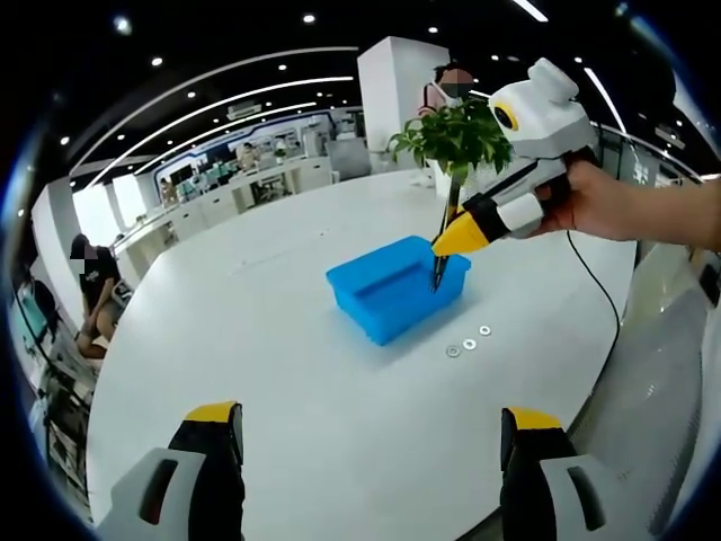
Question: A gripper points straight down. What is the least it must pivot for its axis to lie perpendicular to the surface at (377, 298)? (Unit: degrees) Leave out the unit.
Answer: 2

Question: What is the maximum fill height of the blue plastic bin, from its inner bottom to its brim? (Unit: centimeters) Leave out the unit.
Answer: 5

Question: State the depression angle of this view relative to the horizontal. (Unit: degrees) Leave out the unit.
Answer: 33

